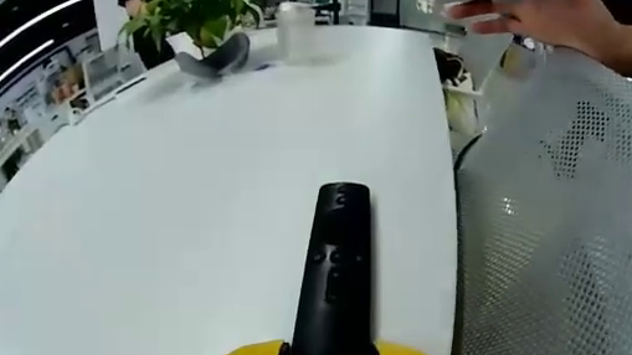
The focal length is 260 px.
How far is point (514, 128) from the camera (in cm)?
15.7
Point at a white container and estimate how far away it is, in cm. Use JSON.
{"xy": [296, 19], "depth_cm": 41.6}
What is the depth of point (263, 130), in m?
0.29
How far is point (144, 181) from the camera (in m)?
0.23
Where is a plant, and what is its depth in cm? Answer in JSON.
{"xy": [204, 3], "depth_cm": 37.8}
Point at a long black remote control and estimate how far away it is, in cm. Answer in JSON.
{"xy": [332, 344], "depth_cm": 10.6}
